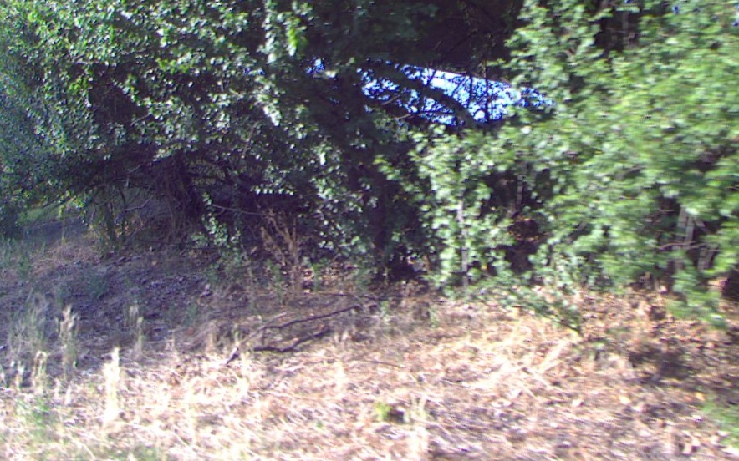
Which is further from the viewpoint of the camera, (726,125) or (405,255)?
(405,255)

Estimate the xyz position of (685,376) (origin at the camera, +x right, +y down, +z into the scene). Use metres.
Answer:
(1.80, 0.81, 4.93)

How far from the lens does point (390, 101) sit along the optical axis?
19.1 feet

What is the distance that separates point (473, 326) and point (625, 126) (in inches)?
96.9

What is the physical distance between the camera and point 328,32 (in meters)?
5.17

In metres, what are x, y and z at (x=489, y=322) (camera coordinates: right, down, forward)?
(0.80, 0.61, 5.71)

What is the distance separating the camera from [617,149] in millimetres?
3683

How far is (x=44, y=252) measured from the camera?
31.1ft

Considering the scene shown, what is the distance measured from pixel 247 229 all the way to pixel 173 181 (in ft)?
3.86

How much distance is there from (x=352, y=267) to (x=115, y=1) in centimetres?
293

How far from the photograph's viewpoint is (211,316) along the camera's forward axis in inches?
247

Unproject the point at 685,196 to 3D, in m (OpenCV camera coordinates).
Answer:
(1.15, -0.12, 3.13)

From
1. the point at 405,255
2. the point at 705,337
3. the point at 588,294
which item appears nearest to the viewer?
the point at 705,337

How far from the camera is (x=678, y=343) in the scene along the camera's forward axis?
5.19 metres

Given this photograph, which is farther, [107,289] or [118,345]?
[107,289]

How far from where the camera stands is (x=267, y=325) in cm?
530

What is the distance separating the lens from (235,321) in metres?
6.28

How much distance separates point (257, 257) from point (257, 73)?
2883 millimetres

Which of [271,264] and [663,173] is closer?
[663,173]

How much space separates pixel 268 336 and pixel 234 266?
131 cm

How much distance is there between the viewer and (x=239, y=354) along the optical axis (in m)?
5.40

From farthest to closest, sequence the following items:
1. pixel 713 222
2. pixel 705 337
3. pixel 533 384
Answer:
pixel 705 337, pixel 533 384, pixel 713 222

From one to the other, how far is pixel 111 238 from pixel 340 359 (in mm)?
5138
